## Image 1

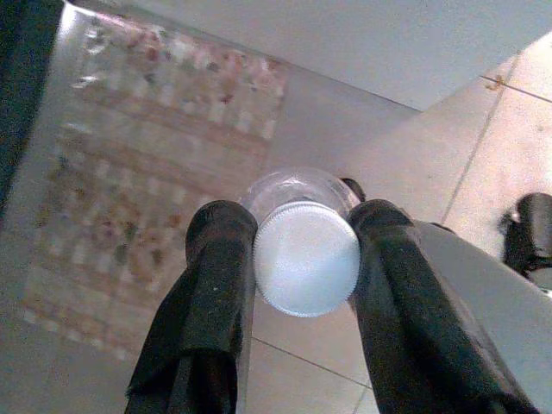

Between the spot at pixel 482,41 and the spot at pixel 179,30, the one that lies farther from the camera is the spot at pixel 179,30.
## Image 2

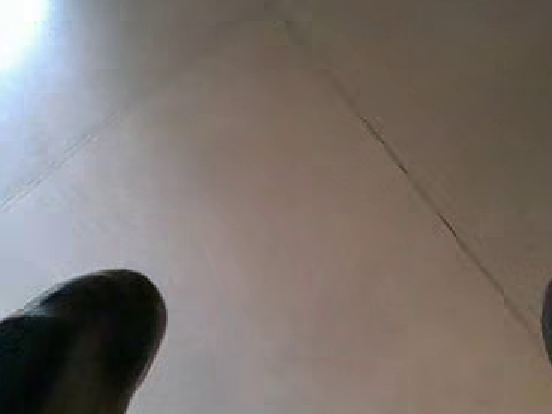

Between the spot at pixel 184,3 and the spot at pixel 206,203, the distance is 10.6 inches.
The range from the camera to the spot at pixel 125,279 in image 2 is 3.8 inches.
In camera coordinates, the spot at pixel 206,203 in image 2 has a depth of 28.6 inches.
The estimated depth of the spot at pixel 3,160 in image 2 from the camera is 30.6 inches.
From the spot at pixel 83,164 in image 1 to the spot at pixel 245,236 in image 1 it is 27.6 inches.
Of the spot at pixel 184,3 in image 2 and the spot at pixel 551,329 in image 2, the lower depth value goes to the spot at pixel 551,329 in image 2.
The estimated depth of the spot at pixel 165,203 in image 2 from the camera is 28.9 inches.
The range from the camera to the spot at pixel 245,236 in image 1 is 3.3 inches.
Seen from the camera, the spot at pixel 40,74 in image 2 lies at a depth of 31.5 inches.
